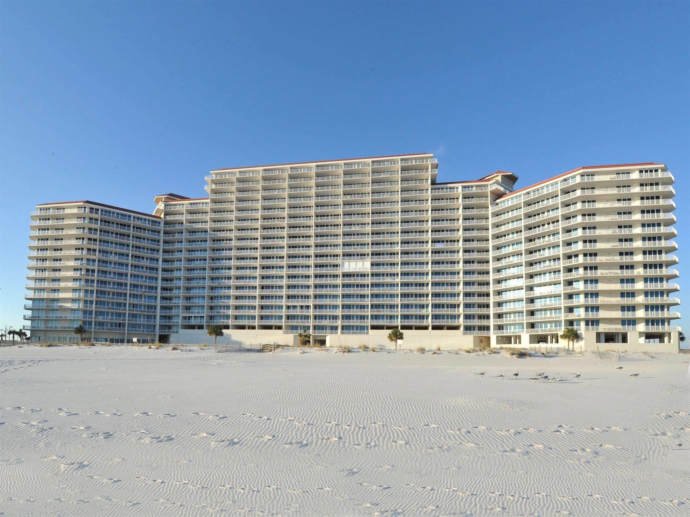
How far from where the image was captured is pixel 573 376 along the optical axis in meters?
32.9

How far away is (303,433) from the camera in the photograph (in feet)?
56.8

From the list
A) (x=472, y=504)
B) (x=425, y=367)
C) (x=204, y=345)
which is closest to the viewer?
(x=472, y=504)

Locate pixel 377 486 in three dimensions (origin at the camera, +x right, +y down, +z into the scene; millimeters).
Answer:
(776, 5468, 12680)

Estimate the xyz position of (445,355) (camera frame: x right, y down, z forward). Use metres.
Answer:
(10.81, 10.40, 57.03)

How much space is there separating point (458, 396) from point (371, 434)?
7.84 meters

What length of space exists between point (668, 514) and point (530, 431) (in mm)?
6750

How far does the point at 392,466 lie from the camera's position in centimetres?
1431

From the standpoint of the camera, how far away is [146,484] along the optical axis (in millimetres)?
12555

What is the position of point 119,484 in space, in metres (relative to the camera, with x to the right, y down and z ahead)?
(-5.33, 5.34, 12.51)

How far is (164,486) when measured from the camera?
40.8 ft

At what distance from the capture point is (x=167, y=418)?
61.1 feet

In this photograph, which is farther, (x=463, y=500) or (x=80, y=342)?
(x=80, y=342)

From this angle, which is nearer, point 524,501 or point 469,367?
point 524,501

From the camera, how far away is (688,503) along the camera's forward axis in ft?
38.6

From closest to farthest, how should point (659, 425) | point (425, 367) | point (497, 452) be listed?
1. point (497, 452)
2. point (659, 425)
3. point (425, 367)

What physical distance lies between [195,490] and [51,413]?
9.93m

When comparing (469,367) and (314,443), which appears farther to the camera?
(469,367)

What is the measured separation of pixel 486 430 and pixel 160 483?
10.6m

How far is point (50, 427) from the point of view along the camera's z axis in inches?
675

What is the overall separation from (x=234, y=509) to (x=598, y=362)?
148 feet

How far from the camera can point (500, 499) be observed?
1195 centimetres

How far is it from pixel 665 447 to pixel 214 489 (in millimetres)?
13680
